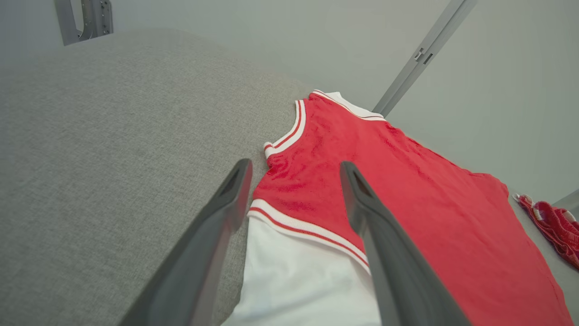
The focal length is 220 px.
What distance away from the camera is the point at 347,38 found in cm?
64.1

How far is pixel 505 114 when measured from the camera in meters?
0.72

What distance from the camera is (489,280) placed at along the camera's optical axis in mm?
235

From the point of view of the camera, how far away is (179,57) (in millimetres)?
321

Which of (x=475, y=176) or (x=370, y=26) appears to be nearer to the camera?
(x=475, y=176)

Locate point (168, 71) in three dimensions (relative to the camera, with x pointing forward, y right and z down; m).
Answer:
(0.284, -0.157, -0.111)

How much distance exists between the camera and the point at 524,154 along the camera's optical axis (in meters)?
0.79

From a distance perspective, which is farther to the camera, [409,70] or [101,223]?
[409,70]

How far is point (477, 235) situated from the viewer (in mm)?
283

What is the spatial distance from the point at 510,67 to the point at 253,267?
0.91m

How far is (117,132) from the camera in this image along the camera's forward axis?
19.2 cm

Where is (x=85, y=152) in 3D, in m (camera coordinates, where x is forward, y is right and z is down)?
(0.170, -0.162, -0.003)

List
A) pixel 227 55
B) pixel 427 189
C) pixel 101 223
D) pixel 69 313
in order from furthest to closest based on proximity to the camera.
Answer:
pixel 227 55, pixel 427 189, pixel 101 223, pixel 69 313

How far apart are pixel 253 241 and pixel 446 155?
0.93 m

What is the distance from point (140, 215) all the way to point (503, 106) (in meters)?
1.00

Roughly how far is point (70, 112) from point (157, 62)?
0.14 metres

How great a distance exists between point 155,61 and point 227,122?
14.6 cm

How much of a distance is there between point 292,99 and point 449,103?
654 millimetres

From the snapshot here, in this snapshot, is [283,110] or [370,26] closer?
[283,110]

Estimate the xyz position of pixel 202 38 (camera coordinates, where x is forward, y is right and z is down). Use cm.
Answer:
(41.6, -16.6, -22.4)

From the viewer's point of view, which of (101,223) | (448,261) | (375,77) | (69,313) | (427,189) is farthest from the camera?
(375,77)

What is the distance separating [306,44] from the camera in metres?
0.67

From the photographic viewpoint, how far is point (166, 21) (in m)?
0.67
